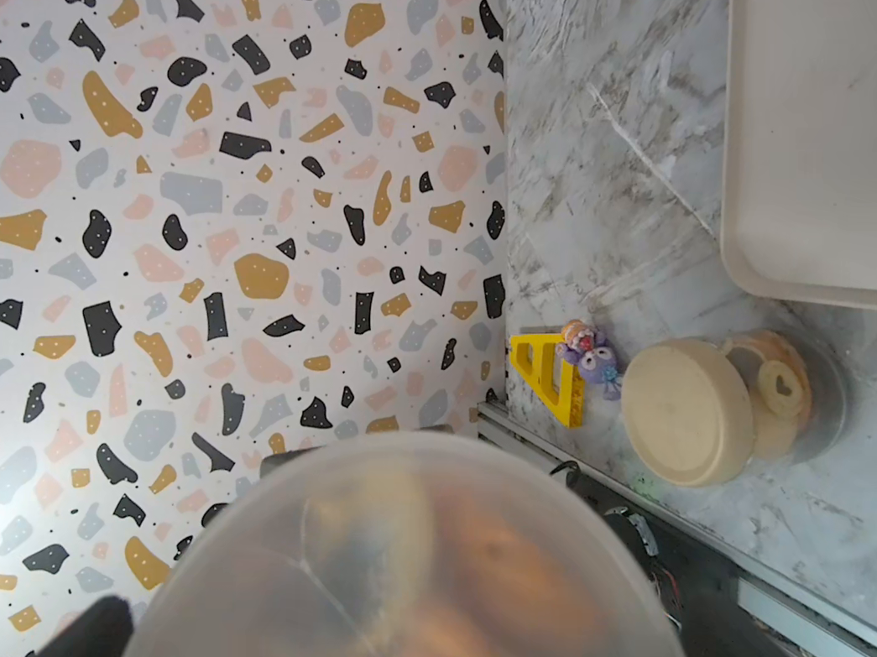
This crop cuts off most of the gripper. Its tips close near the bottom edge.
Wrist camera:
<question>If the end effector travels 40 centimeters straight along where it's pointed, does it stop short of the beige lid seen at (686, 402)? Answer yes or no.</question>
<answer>No.</answer>
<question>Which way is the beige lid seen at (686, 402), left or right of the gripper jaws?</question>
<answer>Right.</answer>
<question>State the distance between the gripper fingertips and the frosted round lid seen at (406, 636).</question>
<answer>1.3 centimeters.</answer>
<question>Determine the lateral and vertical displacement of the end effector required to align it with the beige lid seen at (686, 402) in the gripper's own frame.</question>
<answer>Right by 15.9 centimeters; down by 10.7 centimeters.</answer>
